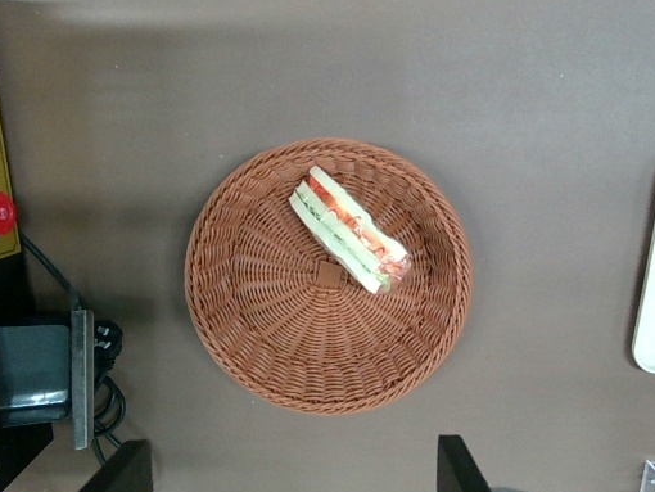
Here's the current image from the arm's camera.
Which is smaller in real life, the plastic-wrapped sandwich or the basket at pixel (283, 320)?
The plastic-wrapped sandwich
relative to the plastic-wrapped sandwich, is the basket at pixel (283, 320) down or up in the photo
Down
